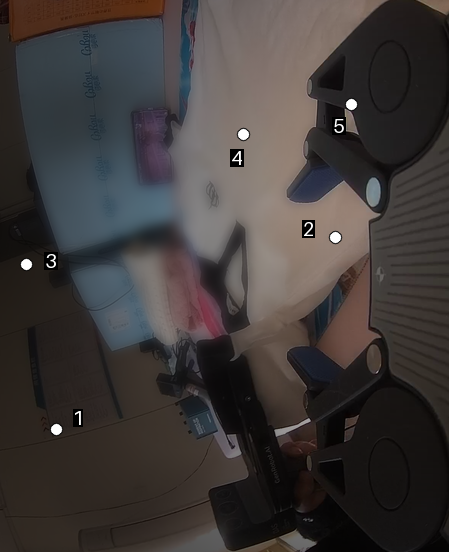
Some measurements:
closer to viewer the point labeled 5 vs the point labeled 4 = point labeled 5
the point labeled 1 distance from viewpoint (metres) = 1.84
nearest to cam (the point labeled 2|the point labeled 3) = point labeled 2
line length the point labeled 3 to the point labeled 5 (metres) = 3.78
